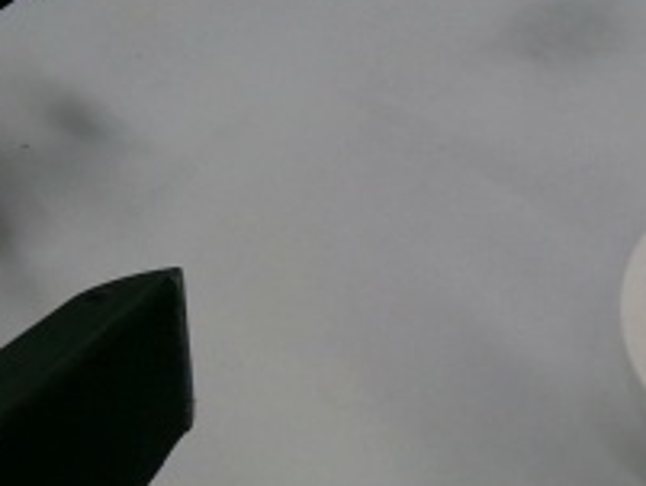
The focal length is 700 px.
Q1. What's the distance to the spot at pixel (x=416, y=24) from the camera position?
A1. about 35.4 cm

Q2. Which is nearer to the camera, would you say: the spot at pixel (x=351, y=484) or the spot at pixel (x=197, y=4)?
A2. the spot at pixel (x=351, y=484)

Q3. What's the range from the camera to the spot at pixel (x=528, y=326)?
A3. about 23.1 cm

